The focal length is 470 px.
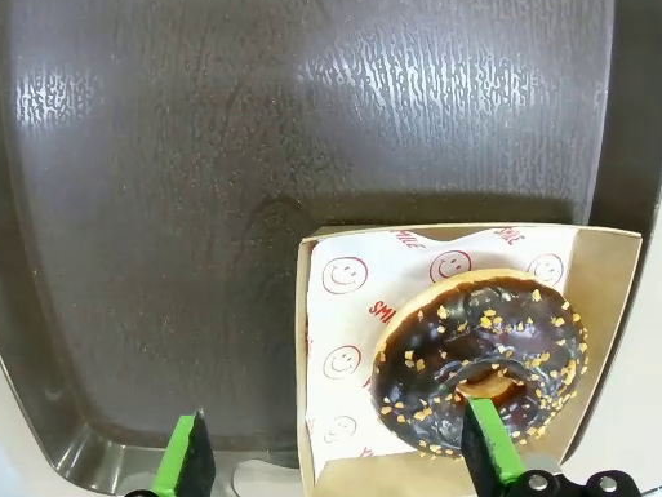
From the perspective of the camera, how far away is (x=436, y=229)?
0.163 m

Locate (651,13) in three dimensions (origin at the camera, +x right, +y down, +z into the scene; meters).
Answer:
(0.127, -0.097, 0.140)

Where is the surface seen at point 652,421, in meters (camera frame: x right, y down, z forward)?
(0.229, 0.122, 0.263)

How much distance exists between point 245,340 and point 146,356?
1.98 inches

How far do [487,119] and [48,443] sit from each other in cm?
26.0

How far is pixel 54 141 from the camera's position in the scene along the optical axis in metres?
0.163

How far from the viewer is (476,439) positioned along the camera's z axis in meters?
0.114

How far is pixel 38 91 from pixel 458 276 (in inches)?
7.14

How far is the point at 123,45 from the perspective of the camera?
0.152m

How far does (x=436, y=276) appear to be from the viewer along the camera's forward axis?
0.564ft

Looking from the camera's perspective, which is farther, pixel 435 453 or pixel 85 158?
pixel 435 453

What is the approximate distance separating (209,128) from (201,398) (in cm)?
13.0

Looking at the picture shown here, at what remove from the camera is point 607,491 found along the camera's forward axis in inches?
3.07

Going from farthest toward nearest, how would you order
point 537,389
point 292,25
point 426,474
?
point 426,474, point 537,389, point 292,25

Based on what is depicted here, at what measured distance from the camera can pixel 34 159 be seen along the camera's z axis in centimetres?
16.5

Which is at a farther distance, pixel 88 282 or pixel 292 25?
pixel 88 282

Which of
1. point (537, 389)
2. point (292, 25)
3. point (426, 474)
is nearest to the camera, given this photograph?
point (292, 25)

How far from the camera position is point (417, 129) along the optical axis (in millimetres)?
172

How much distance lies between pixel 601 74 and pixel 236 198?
6.26 inches

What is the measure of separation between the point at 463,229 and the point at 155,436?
0.626 feet

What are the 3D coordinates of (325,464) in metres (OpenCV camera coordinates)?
(-0.003, 0.103, 0.208)

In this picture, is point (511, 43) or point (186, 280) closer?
point (511, 43)

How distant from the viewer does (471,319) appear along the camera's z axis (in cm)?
16.6
